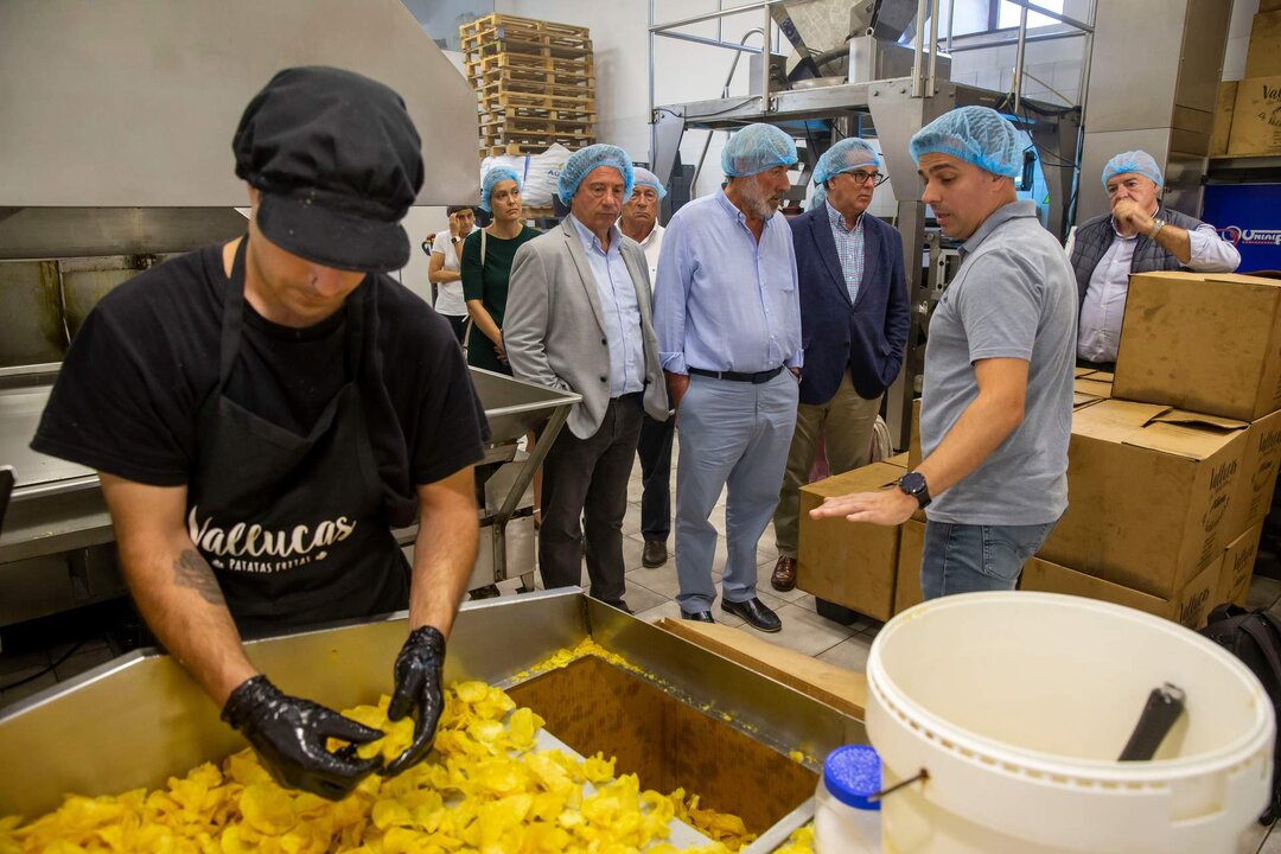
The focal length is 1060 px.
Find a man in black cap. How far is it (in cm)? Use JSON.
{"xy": [288, 427], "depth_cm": 155.1}
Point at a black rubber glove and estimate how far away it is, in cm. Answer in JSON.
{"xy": [300, 739], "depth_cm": 133.6}
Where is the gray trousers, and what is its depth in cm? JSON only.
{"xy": [733, 463], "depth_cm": 322.4}
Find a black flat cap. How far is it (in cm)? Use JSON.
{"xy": [332, 166], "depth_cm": 134.2}
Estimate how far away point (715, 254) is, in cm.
308.3
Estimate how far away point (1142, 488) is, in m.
2.654
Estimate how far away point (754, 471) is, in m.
3.280
